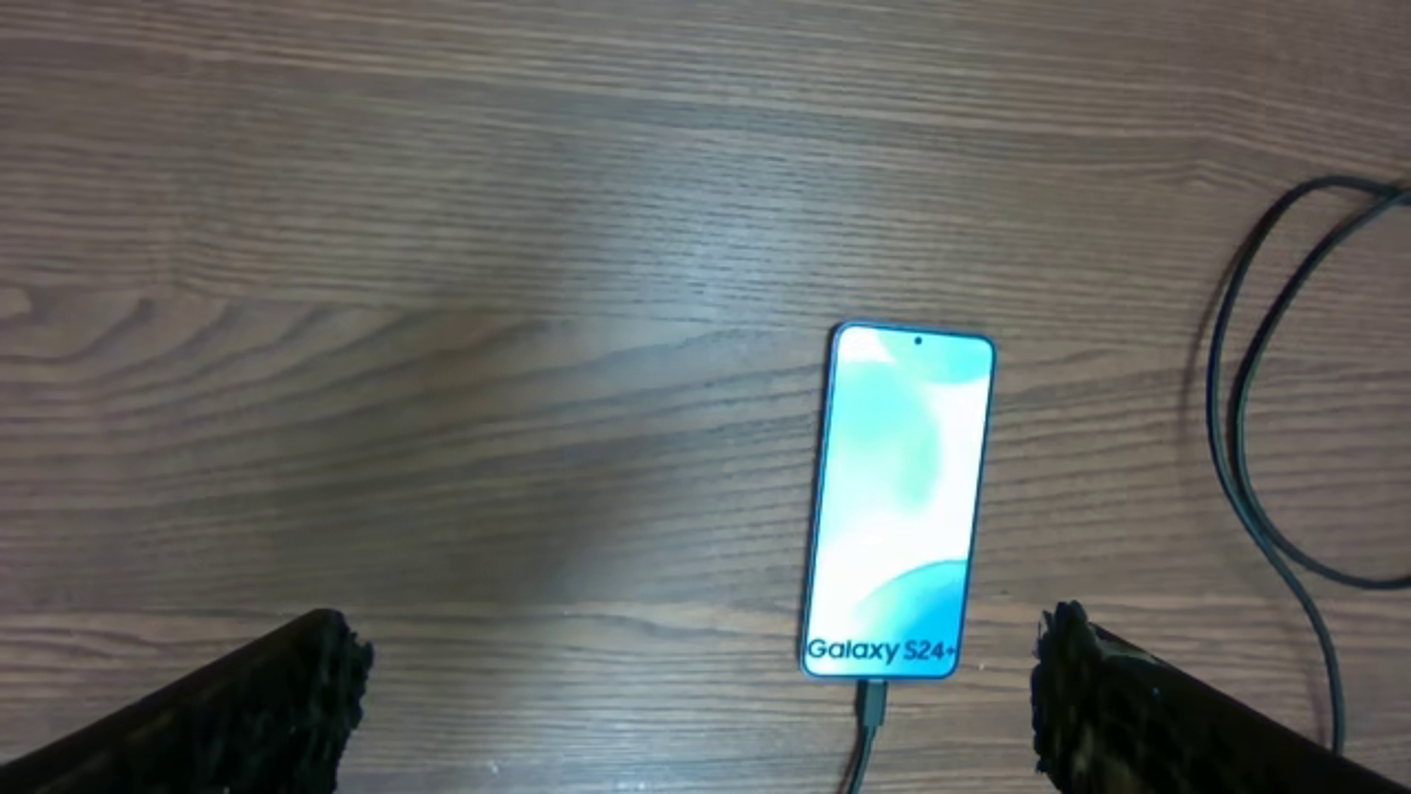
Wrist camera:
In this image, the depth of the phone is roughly 311 mm.
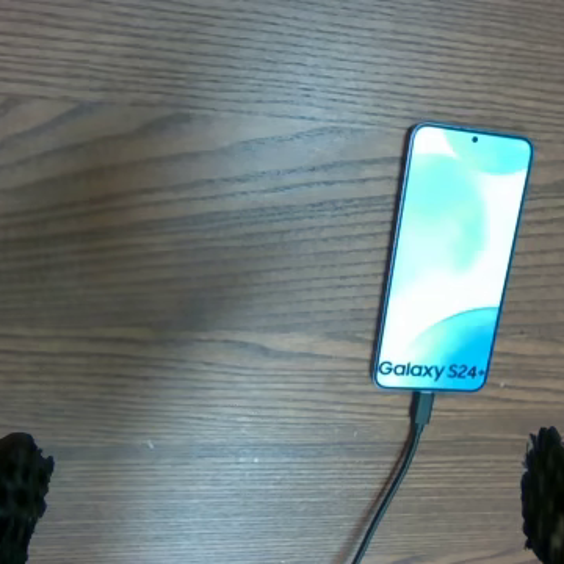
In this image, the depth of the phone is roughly 290 mm.
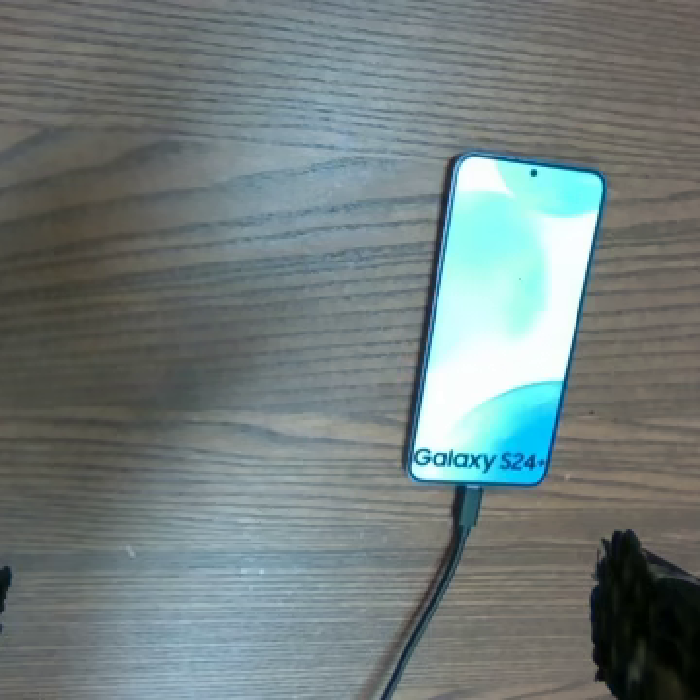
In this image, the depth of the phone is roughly 290 mm.
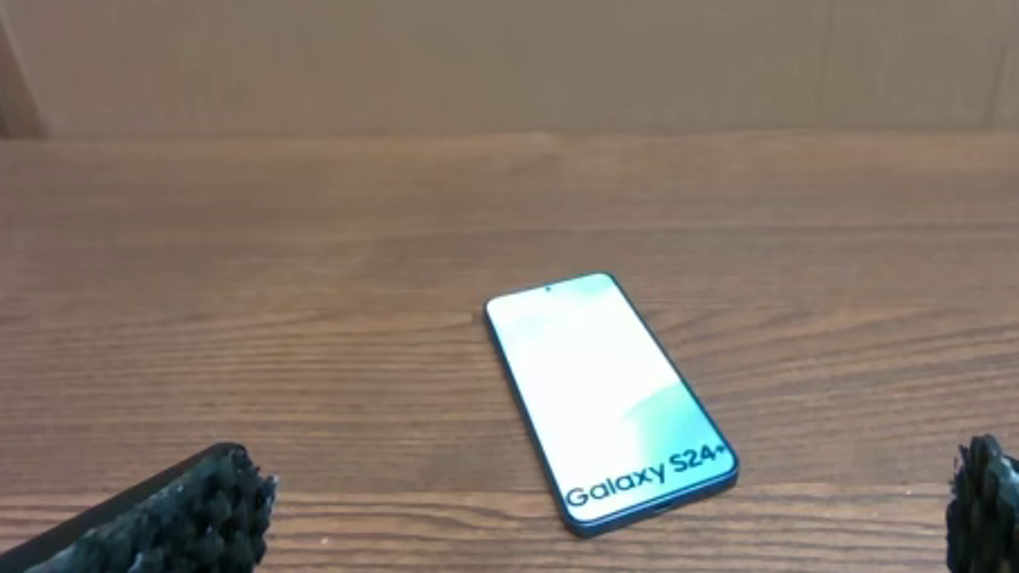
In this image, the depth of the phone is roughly 305 mm.
